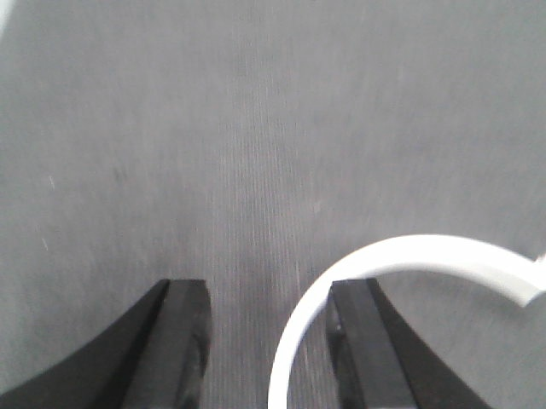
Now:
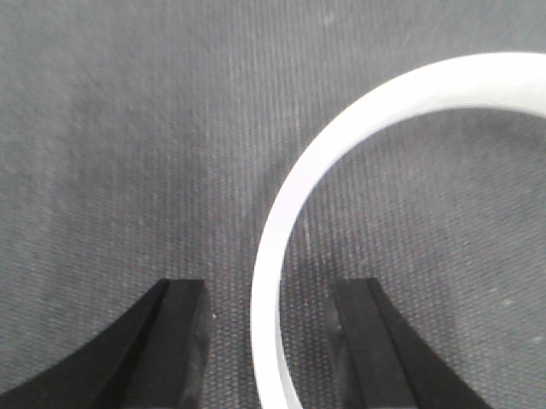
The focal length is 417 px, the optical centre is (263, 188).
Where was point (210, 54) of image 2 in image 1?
[247, 229]
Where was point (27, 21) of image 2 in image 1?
[132, 208]
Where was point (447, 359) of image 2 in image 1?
out of view
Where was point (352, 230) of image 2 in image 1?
hidden
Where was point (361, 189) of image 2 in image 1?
hidden
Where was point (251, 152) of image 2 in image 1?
[274, 295]
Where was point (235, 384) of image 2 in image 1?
out of view
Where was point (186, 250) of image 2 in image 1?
[231, 363]
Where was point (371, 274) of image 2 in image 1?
hidden
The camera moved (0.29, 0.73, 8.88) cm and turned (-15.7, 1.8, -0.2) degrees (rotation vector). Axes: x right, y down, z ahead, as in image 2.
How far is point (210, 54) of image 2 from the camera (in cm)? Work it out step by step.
Same point in image 1: (247, 229)
Lens distortion: small
Without the rotation = (247, 229) rotated by (15.7, -1.8, 0.2) degrees = (234, 114)
Disparity in y = 114 - 54 = 60 px
Pixels from centre = 114 - 188 = -74 px
Depth = (focal length * move down - pixels from centre * move ahead) / disparity = (417 * 0.73 - (-74) * 8.88) / 60 = (304.41 - (-657.12)) / 60 = 961.53 / 60 = 16.0 cm
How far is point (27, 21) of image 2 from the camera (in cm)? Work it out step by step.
Same point in image 1: (132, 208)
Lens distortion: small
Without the rotation = (132, 208) rotated by (15.7, -1.8, 0.2) degrees = (114, 91)
Disparity in x = 114 - 27 = 87 px
Pixels from centre = 114 - 263 = -149 px
Depth = (focal length * move right - pixels from centre * move ahead) / disparity = (417 * 0.29 - (-149) * 8.88) / 87 = (120.93 - (-1323.12)) / 87 = 1444.05 / 87 = 16.6 cm
